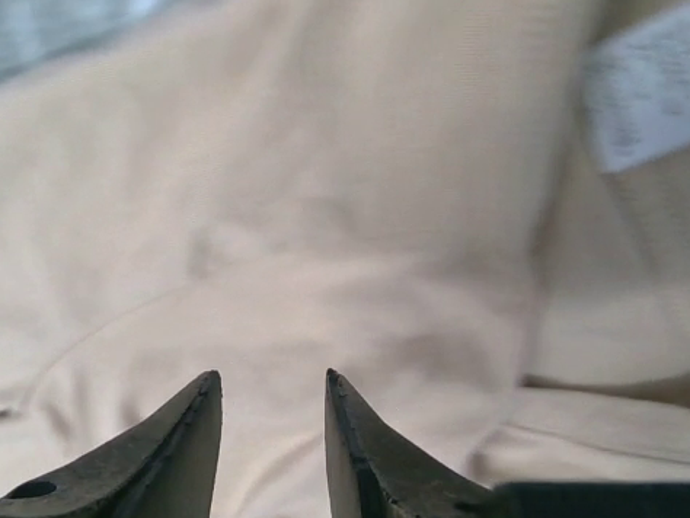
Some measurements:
In the photo, is the cloth at (319,170) right or left of the small white label?

left

Would the fingertips overshoot the cloth at (319,170) if the gripper advanced 10 cm? True or false?

true

Would the gripper's fingertips stop short of the small white label on a forward move of 3 cm? True or false?

true

